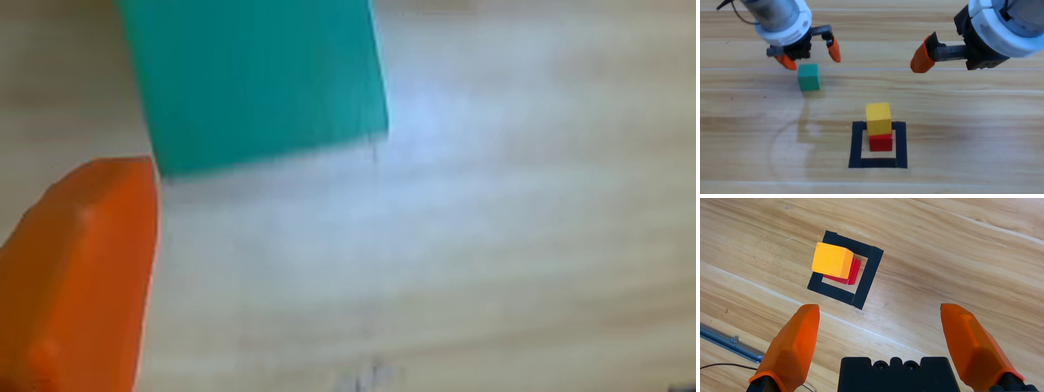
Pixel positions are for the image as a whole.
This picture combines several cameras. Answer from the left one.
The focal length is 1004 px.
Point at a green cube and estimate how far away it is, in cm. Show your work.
Location: (249, 34)
Endpoints: (132, 60), (374, 12)
Apparent size = sqrt((374 - 132)**2 + (60 - 12)**2) = 247 px
Physical size ~ 4.0 cm
Distance from the camera = focal length * physical size / apparent size = 1004 * 4.0 / 247 = 16.3 cm
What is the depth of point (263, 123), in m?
0.168
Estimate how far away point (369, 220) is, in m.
0.222
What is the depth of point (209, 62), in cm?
16.4
